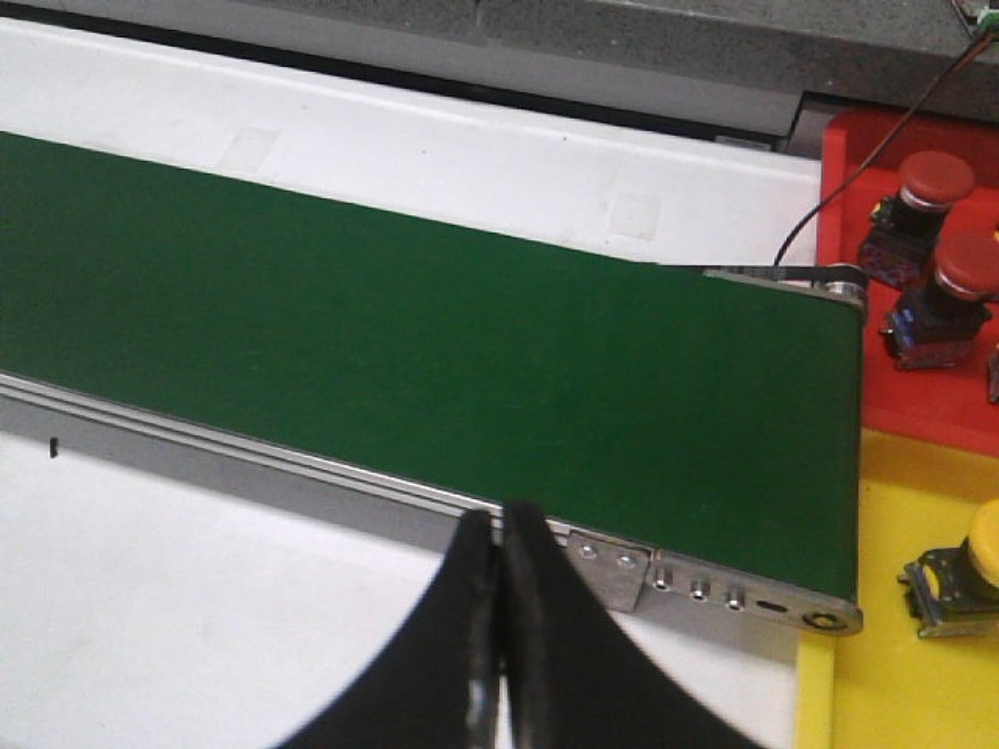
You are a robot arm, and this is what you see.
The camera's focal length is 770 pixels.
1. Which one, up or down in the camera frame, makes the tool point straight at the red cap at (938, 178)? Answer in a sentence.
To point straight at the red cap at (938, 178), the robot's hand shifts in its camera picture up.
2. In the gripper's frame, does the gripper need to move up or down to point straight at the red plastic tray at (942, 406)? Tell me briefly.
Move down.
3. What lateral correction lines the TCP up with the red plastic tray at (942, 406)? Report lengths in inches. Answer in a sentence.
For the fingers to line up with the red plastic tray, the hand should shift 9.2 in to the right.
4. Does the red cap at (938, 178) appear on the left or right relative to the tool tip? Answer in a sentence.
Aligning the TCP with the red cap at (938, 178) requires a shift to the right.
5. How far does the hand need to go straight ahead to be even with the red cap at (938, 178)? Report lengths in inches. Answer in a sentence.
Looking down the gripper's axis, the fingertips are behind the red cap at (938, 178) by 12.7 in.
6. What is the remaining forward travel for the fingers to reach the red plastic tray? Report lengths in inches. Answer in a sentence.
The fingertips would draw even with the red plastic tray after a forward move of 11.2 in.
